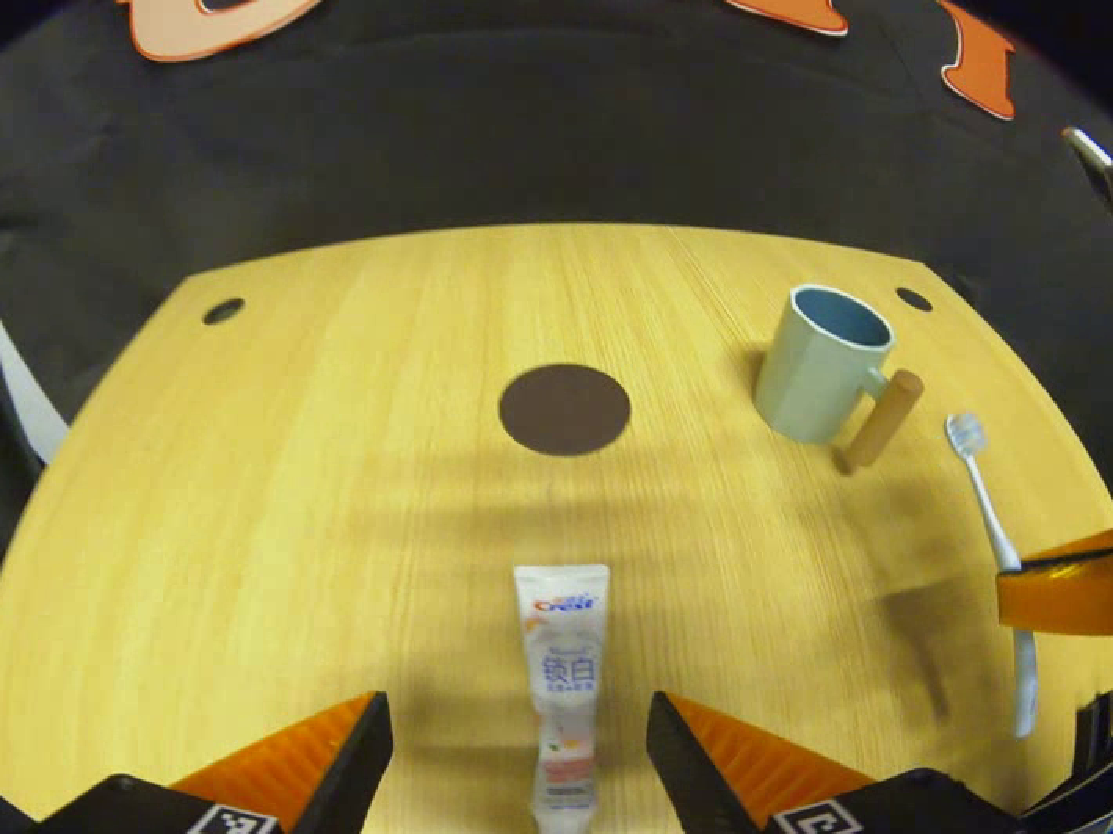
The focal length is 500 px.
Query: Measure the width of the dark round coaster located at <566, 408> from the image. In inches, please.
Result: 3.3 in.
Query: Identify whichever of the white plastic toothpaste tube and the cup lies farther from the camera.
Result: The cup.
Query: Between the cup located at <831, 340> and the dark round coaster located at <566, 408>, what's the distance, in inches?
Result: 6.8 in.
